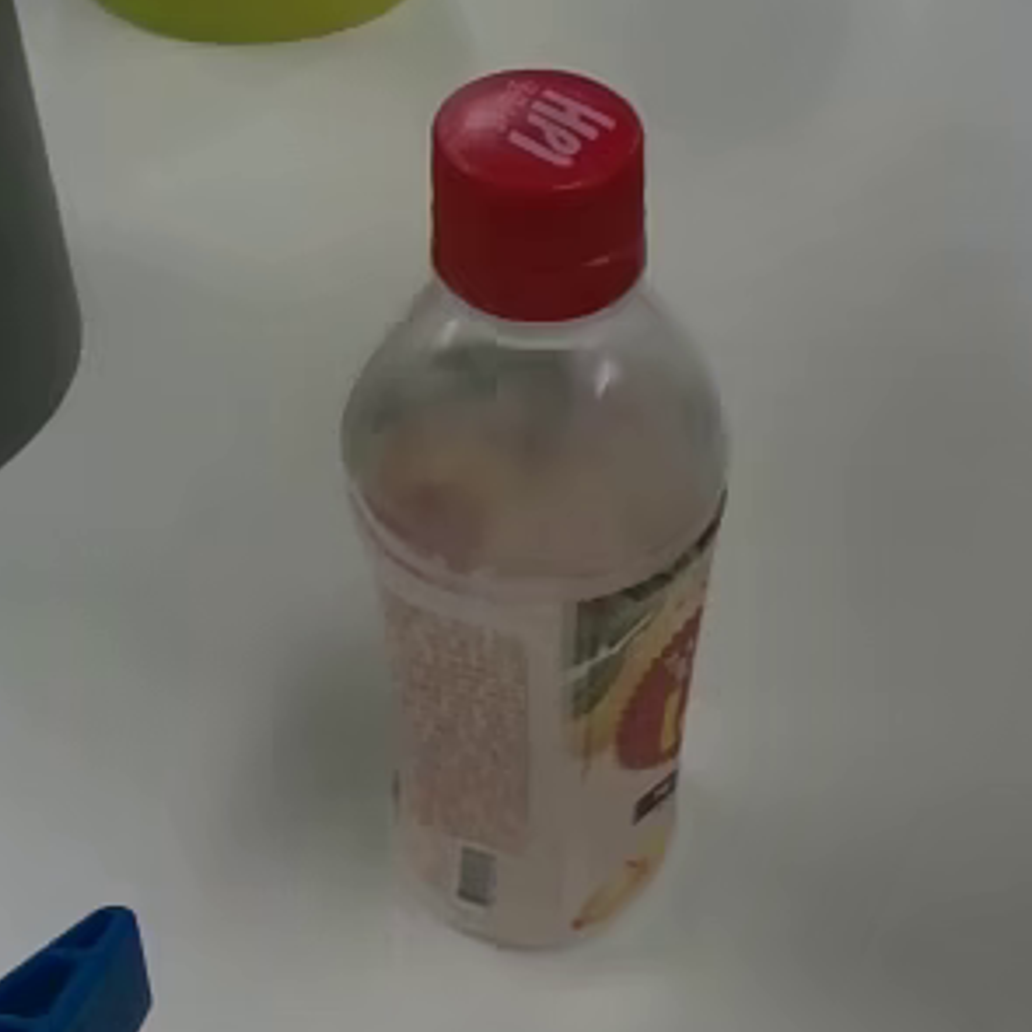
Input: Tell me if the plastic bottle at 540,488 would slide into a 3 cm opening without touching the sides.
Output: nope
